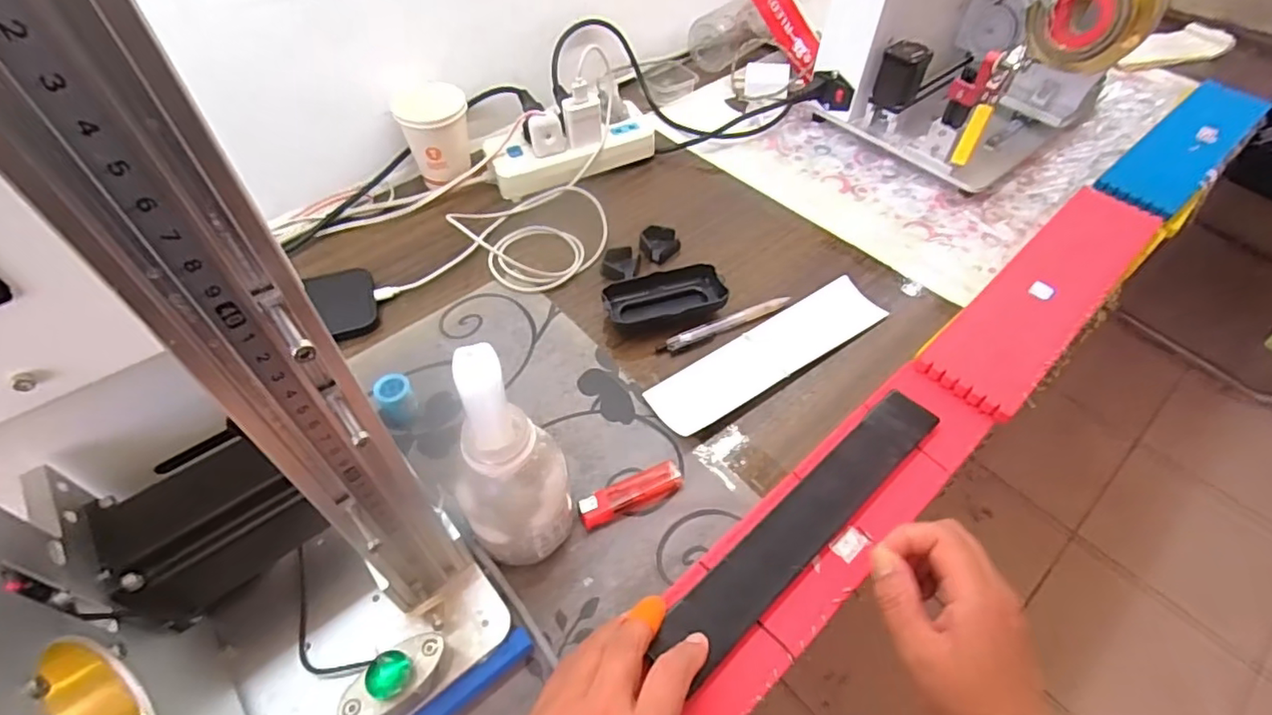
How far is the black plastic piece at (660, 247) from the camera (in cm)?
60.4
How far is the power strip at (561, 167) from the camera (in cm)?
68.2
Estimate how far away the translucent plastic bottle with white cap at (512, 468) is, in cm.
34.7
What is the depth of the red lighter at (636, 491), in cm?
43.7
